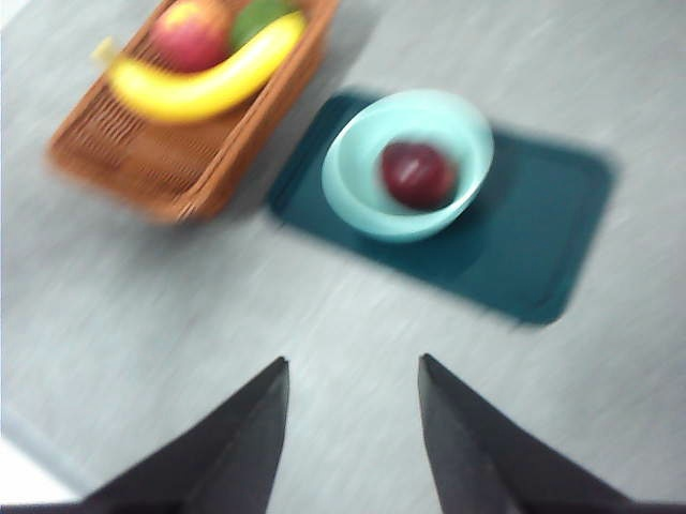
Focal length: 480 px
### need distance pixel (641, 286) to pixel (477, 92)
Give it in millimeters. No need to be exact.
221 millimetres

### How far into the scene is pixel (459, 79), counting from the camera in millimeters? No need to be exact.
461 millimetres

### Camera-to-pixel (15, 241) range in millimeters? No need to be exact.
498 millimetres

### I'd like the distance from the camera to pixel (533, 458). Give it in millimeters. No need to be exact.
75 millimetres

### Depth to pixel (477, 92), please. Give it in millimeters. No need to be exact.
450 millimetres

### So how far away from us is pixel (199, 346) in this picture in millimeters? No need to be exact.
401 millimetres

